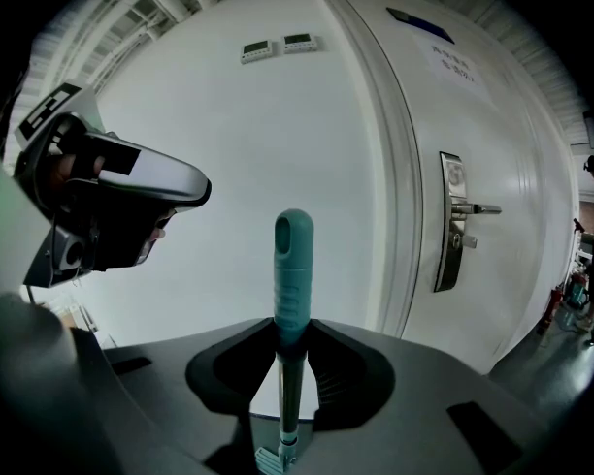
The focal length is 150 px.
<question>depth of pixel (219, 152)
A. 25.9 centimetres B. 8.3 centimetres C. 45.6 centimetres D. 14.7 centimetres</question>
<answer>A</answer>
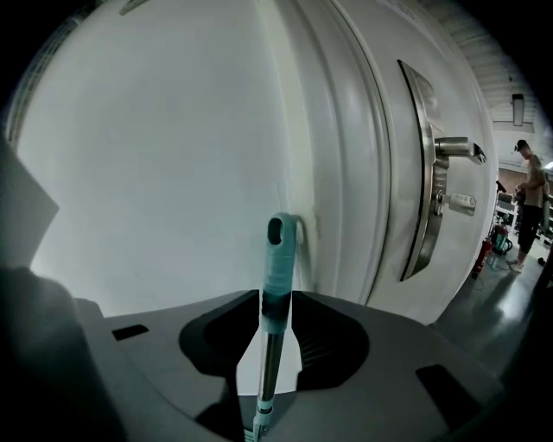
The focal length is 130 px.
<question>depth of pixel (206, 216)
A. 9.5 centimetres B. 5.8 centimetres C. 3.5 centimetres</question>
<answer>A</answer>
